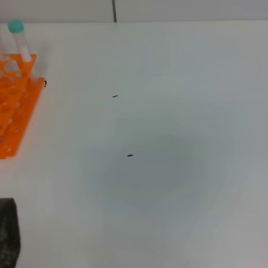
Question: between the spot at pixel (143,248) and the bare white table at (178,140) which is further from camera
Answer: bare white table at (178,140)

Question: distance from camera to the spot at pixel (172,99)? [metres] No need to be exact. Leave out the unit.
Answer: 0.55

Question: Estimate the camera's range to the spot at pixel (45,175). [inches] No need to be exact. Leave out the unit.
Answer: 18

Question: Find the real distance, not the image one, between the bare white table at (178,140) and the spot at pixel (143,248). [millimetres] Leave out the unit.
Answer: 168

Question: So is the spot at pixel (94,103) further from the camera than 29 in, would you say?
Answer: Nope

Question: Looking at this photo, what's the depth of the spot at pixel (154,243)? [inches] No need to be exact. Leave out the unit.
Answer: 15

